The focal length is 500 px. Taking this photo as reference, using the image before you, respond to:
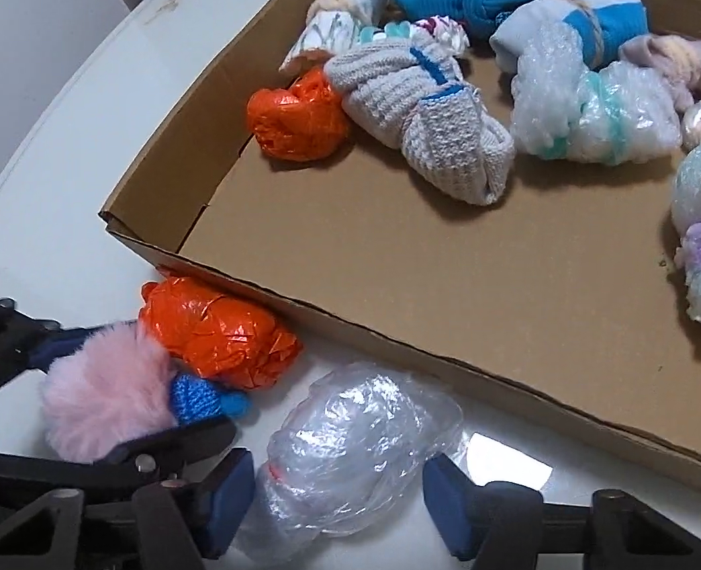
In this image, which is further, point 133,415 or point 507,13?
point 507,13

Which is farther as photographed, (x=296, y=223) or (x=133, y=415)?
(x=296, y=223)

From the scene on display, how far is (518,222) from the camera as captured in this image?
19.4 centimetres

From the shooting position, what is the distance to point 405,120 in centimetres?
19.8

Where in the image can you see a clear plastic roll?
[356, 449]

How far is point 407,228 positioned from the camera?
0.21 metres

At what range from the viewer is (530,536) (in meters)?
0.07

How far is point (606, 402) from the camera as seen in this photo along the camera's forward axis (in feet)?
0.49

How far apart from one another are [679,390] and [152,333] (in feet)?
0.62

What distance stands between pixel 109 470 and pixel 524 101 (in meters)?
0.20

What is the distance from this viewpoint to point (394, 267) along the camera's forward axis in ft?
0.65

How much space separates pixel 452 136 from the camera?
0.592 ft

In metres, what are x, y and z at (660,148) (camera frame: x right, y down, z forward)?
(0.129, -0.063, 0.176)

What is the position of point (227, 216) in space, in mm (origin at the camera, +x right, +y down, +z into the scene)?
(-59, -34, 236)

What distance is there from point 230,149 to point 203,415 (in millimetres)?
143

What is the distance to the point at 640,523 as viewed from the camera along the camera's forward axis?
0.07 m

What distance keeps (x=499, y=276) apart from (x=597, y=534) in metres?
0.12
